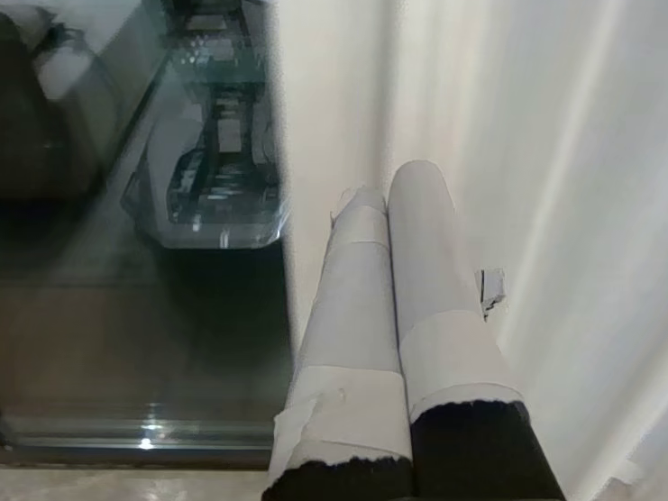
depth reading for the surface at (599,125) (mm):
525
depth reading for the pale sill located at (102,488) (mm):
1124
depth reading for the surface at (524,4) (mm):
467
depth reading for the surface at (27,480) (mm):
1143
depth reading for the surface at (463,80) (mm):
512
